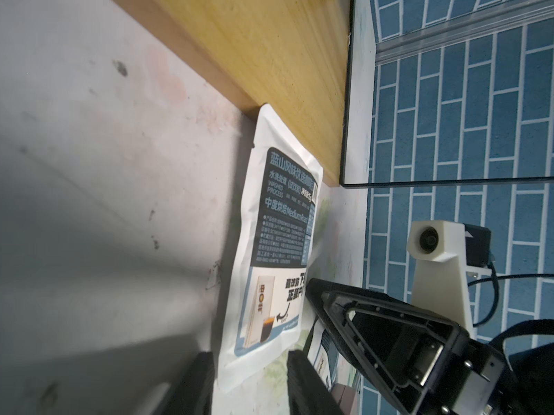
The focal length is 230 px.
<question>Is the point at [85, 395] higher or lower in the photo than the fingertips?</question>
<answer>Lower.</answer>
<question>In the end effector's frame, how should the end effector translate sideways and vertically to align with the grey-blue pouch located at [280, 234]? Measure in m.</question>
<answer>0.016 right, 0.026 up</answer>
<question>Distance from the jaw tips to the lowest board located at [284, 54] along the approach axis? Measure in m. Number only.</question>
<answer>0.079</answer>
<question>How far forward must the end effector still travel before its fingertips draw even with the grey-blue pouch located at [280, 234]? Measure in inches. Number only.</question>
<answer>1.8</answer>
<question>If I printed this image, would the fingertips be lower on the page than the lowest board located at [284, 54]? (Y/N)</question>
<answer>Y.</answer>
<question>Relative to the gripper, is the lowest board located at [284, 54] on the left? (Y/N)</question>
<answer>N.</answer>
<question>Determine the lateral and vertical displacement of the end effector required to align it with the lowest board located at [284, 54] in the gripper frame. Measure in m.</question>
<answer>0.017 right, 0.106 up</answer>
